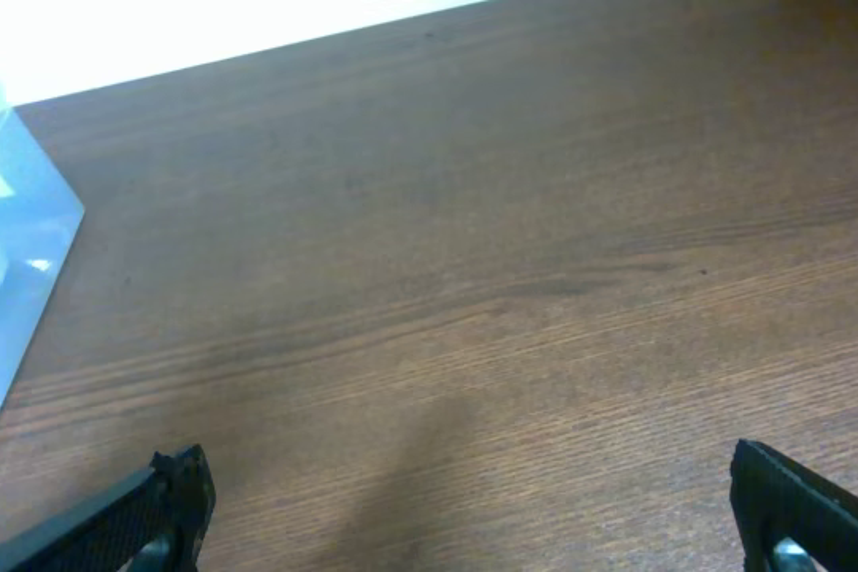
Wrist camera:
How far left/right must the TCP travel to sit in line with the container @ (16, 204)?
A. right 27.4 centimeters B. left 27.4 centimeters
B. left 27.4 centimeters
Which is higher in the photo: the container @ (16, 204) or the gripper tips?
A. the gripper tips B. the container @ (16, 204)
B. the container @ (16, 204)
